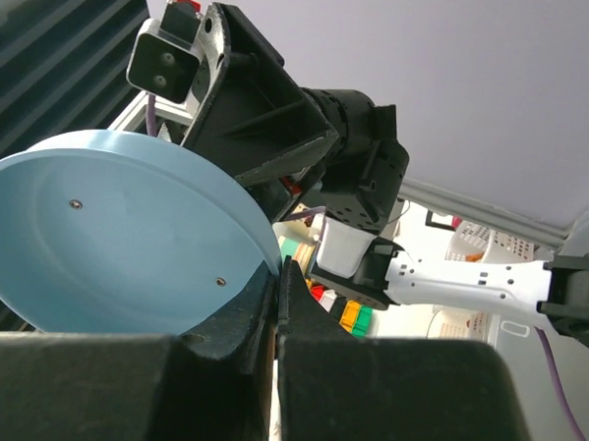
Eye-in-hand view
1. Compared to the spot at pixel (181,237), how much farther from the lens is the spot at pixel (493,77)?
39.6 centimeters
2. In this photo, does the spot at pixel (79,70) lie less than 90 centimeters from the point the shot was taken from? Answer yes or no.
No
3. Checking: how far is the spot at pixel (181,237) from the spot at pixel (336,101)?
16.0 centimeters
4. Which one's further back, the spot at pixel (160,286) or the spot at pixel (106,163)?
The spot at pixel (160,286)
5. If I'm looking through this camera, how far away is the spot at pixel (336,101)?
26.4 centimeters
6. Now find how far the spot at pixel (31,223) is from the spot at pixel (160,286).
5.6 centimeters
